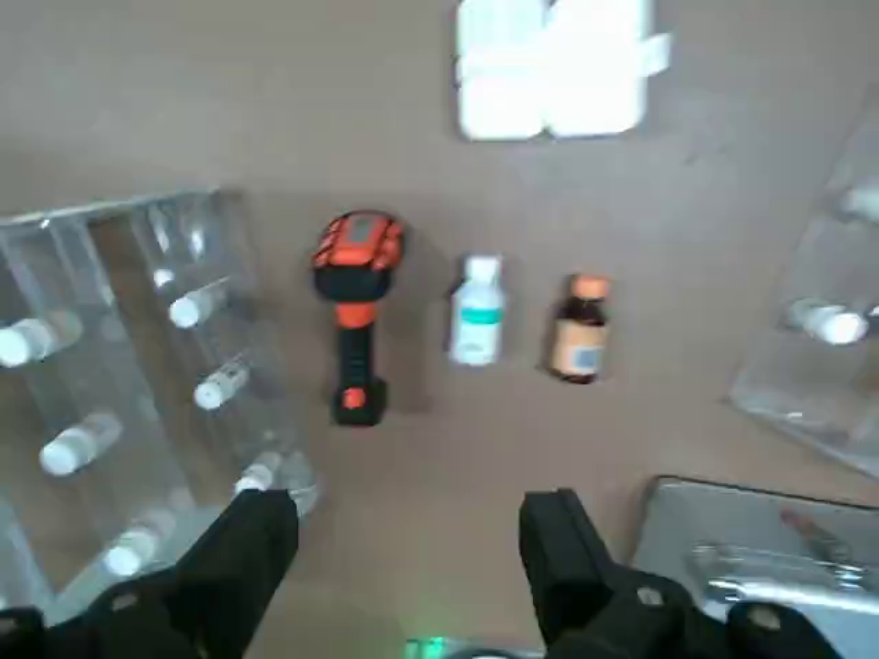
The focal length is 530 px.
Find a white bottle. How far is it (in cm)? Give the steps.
Location: (477, 315)
Edge pixels: (475, 364), (481, 256)
Size in pixels = √((481 − 475)² + (364 − 256)²) = 108 px
Physical size ≈ 10.3 cm
Distance from the camera = focal length × physical size ÷ size in pixels = 530 × 10.3 ÷ 108 = 50.5 cm
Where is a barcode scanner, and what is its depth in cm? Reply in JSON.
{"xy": [359, 254], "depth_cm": 42.9}
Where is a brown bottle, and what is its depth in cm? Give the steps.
Location: (581, 319)
Edge pixels: (572, 382), (588, 278)
Size in pixels = √((588 − 572)² + (382 − 278)²) = 105 px
Physical size ≈ 10.1 cm
Distance from the camera = focal length × physical size ÷ size in pixels = 530 × 10.1 ÷ 105 = 51.0 cm
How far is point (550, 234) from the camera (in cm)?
50.9
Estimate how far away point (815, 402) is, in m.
0.54
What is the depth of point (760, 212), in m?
0.49
